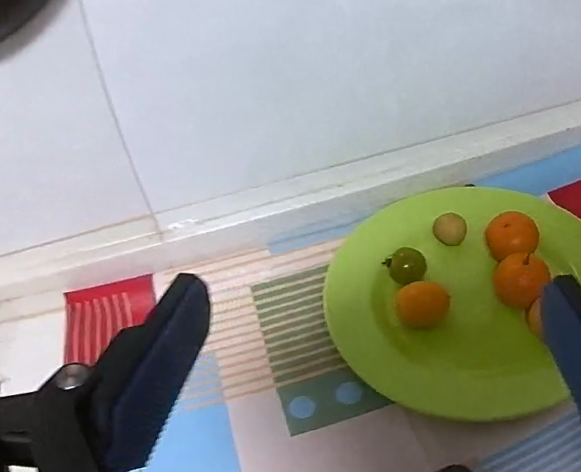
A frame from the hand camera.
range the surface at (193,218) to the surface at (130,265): 7 cm.
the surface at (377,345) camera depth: 30 cm.
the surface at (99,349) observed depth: 35 cm.
